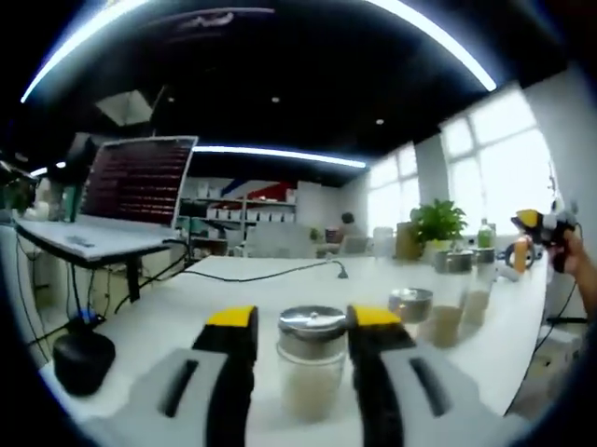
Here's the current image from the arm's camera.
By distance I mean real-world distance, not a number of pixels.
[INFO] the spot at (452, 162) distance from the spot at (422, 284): 2.74m.
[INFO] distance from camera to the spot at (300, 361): 0.09m.
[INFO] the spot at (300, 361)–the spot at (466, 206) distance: 2.93m.
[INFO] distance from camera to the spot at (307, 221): 5.57m.
